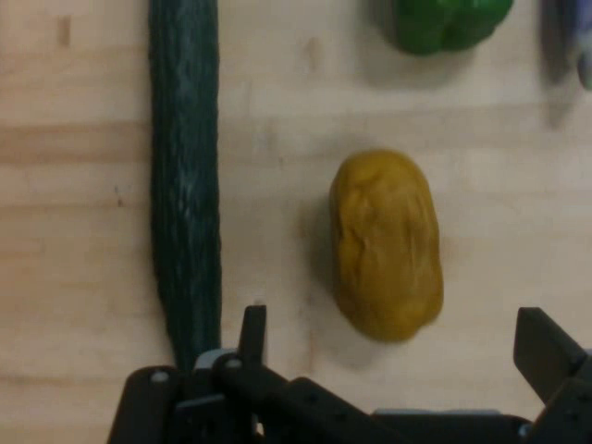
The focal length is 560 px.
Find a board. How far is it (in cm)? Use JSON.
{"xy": [75, 232], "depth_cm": 31.8}
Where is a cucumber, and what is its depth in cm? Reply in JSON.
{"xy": [185, 175], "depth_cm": 28.1}
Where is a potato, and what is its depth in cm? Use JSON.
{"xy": [386, 245], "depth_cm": 25.5}
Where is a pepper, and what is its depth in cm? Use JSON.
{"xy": [445, 19], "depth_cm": 28.0}
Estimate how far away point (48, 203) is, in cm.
32.3
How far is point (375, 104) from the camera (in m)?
0.32
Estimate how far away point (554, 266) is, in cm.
29.6
